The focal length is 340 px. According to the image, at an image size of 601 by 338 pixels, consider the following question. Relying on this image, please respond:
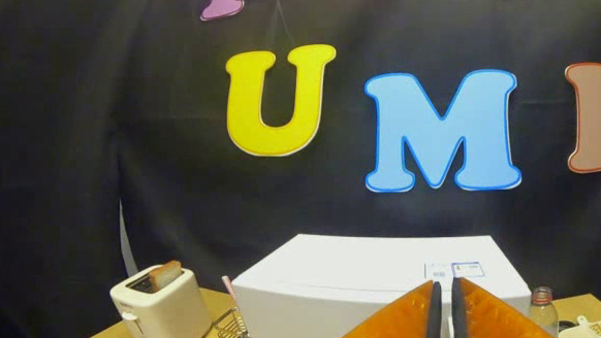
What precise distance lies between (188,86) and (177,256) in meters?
0.565

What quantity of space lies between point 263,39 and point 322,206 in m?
0.525

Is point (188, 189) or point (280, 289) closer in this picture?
point (280, 289)

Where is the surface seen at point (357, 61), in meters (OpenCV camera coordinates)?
(0.121, -0.288, 0.753)

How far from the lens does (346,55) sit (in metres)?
0.767

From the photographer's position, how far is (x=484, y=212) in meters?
0.642

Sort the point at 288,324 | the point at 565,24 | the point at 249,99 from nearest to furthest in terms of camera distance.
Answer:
the point at 288,324, the point at 565,24, the point at 249,99

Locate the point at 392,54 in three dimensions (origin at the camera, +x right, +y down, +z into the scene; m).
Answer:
(0.196, -0.304, 0.716)

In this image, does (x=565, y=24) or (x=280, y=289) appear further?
(x=565, y=24)

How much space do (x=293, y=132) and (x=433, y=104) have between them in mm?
336

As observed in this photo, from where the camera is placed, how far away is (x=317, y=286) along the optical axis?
1.425 ft

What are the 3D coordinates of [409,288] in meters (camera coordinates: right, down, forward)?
(0.126, 0.178, 0.397)

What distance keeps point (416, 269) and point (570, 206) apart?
437 millimetres

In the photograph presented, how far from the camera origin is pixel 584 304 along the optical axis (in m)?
0.521

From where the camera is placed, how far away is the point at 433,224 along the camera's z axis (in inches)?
27.14

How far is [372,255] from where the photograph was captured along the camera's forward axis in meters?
0.556

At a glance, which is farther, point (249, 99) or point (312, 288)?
point (249, 99)

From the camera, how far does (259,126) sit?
854mm

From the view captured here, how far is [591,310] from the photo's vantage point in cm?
48.8

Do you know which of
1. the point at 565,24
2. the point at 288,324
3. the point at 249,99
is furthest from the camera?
the point at 249,99

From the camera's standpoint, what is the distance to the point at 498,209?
2.067 ft

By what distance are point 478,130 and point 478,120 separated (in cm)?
2.6

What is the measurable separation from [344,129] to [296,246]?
320mm
